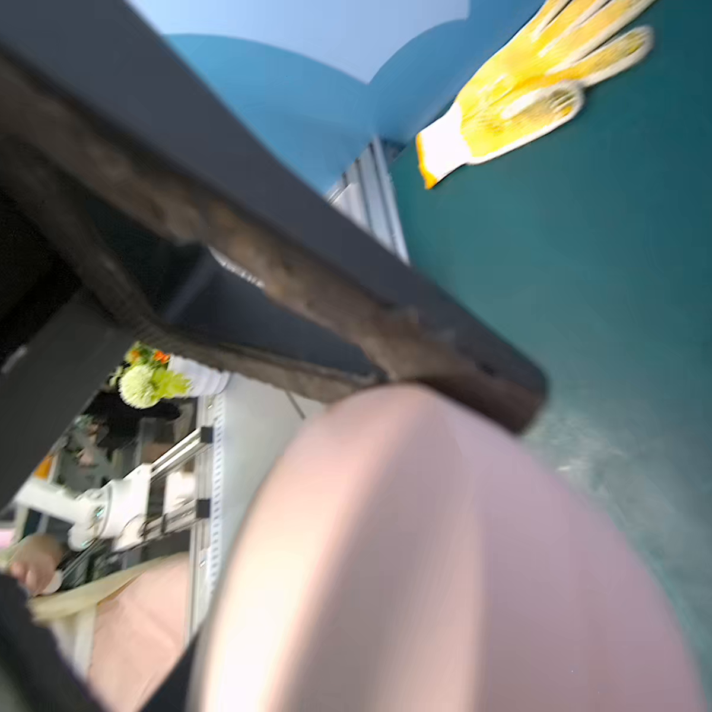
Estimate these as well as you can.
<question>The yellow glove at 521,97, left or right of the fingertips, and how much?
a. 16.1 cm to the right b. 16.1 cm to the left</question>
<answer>a.</answer>
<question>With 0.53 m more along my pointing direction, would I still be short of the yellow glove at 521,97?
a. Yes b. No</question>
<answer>b.</answer>
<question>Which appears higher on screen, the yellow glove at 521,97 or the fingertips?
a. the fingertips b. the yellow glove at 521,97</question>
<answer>b.</answer>
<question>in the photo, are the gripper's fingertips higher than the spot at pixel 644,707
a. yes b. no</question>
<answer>a.</answer>
